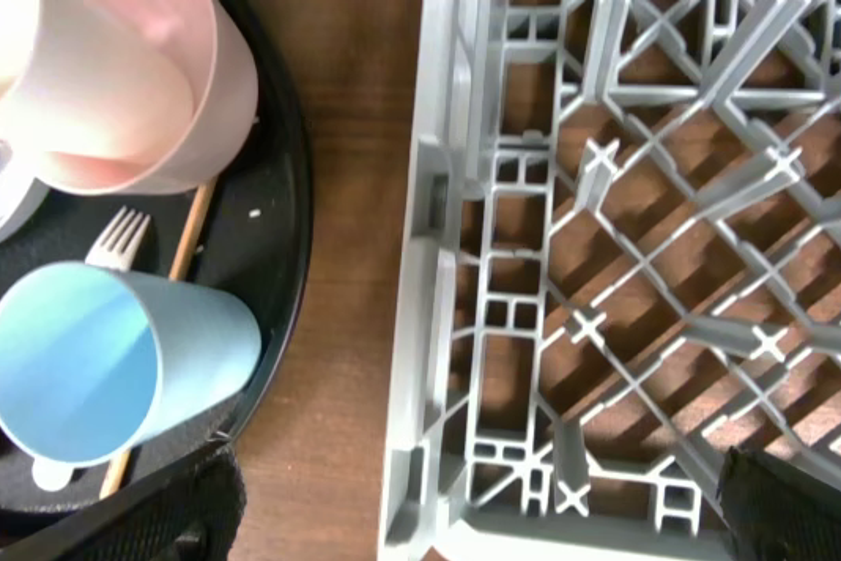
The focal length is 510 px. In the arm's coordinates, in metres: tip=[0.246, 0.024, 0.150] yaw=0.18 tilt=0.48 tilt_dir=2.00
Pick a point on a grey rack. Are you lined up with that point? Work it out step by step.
Grey rack: pixel (518, 315)
Spot straight below the gripper: (525, 366)
Offset right in the picture ≈ -0.003 m
Offset up in the picture ≈ 0.025 m
Picture right, in the arm's axes = (cos(yaw), sin(yaw)) = (cos(0.18), sin(0.18)) = (0.984, 0.179)
Picture up, in the arm's axes = (-sin(yaw), cos(yaw)) = (-0.179, 0.984)
Move = offset right × picture right + offset up × picture up = -0.003 × (0.984, 0.179) + 0.025 × (-0.179, 0.984) = (-0.007, 0.024) m
Goal = tip + move = (0.246, 0.024) + (-0.007, 0.024) = (0.239, 0.048) m
Distance to move = √((-0.007)² + 0.024²) = 0.025 m
Lined up (within 0.02 m)? 0.025 ≥ 0.02, so no
